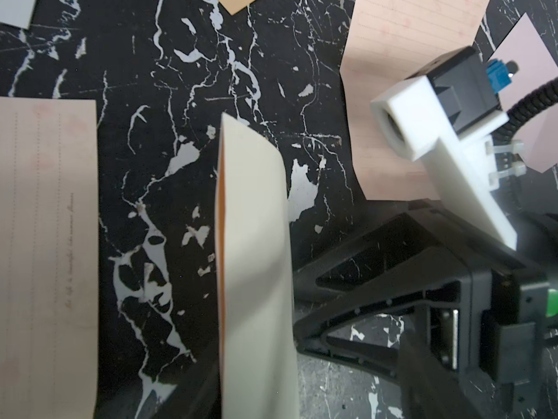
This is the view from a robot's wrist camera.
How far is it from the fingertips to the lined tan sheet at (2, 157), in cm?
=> 15.9
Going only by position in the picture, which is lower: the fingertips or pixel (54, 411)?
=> pixel (54, 411)
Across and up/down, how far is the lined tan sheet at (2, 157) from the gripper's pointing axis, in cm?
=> 14.2 to the left, 3.7 up
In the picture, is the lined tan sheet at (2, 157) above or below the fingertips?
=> above
